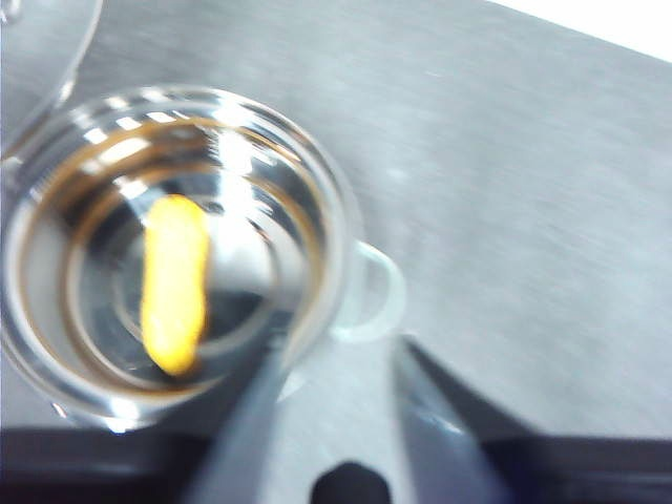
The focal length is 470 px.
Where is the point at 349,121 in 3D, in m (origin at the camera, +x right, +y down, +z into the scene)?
(0.005, -0.144, 0.529)

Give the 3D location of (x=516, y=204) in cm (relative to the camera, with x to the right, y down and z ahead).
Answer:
(19.1, -5.2, 52.9)

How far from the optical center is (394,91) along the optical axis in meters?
0.550

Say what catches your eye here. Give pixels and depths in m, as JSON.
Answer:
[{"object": "corn", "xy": [175, 285], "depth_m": 0.355}]

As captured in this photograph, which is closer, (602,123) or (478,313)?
(478,313)

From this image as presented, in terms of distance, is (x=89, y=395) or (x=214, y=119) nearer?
(x=89, y=395)

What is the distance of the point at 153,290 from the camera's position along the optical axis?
35.4 cm

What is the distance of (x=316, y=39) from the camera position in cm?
55.5

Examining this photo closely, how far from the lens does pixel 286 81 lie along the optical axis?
1.741ft

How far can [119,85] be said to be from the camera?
496 millimetres

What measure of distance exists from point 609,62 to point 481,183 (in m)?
0.267

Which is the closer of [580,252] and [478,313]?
[478,313]

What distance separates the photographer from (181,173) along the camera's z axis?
0.405 metres

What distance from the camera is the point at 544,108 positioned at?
1.888ft

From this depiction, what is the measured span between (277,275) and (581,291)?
1.065 feet

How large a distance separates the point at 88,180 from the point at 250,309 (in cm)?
16.2

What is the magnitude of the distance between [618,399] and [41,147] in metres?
0.560

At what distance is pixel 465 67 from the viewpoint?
0.576m
